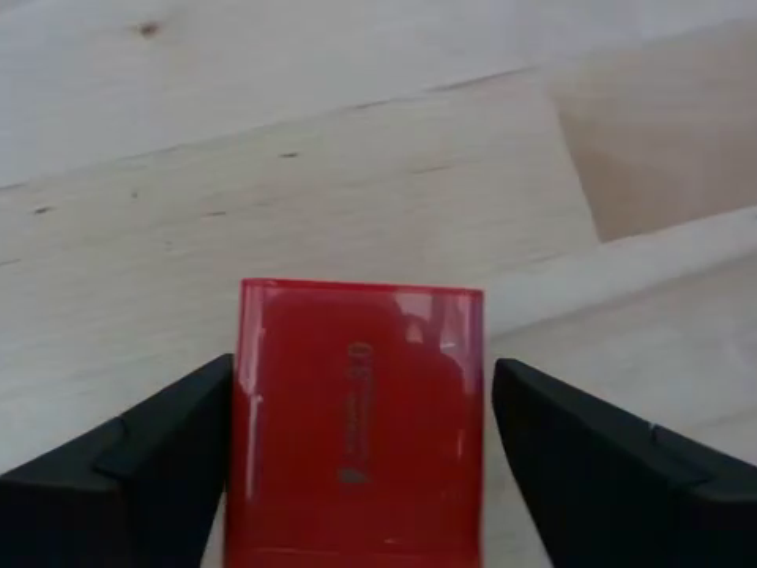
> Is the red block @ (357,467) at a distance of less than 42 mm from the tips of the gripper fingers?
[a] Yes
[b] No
[a]
